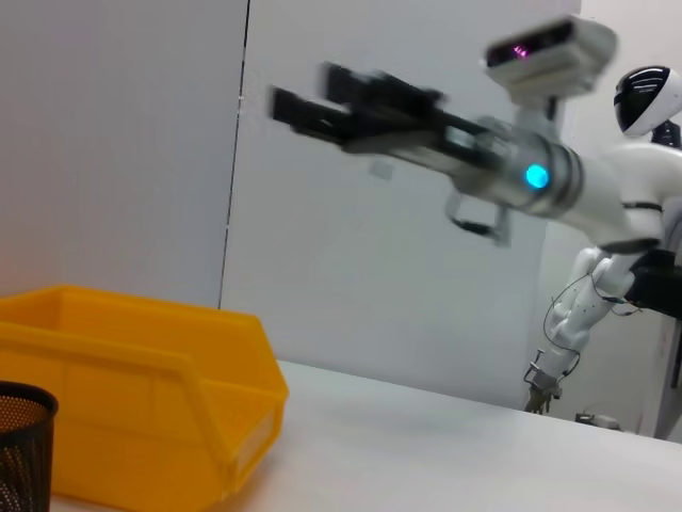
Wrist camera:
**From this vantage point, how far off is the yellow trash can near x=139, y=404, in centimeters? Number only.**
42.6

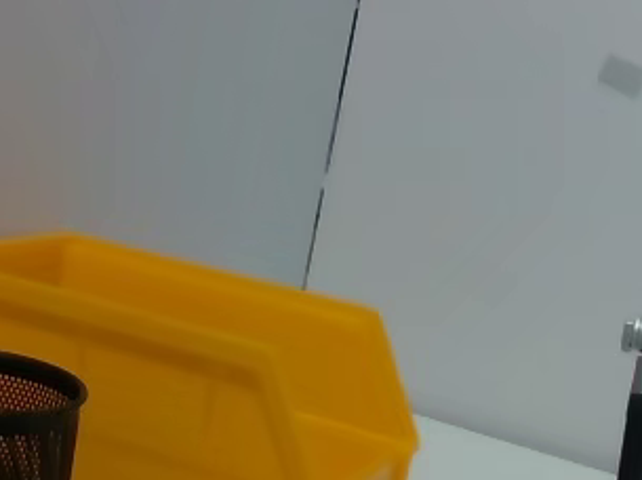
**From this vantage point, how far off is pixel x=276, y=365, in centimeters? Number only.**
50.8

